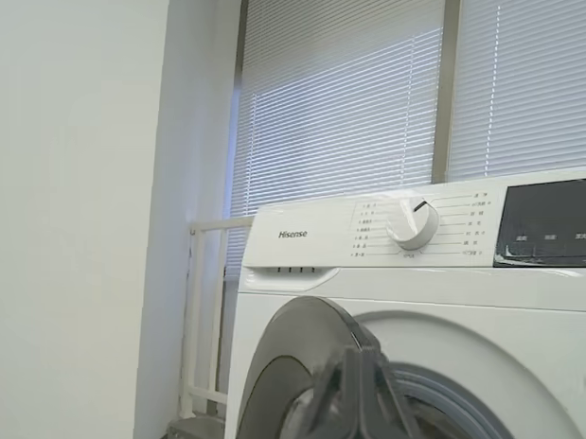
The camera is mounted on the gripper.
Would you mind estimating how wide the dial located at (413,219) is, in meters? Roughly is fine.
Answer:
0.05m
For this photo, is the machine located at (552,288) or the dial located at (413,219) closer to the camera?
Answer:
the machine
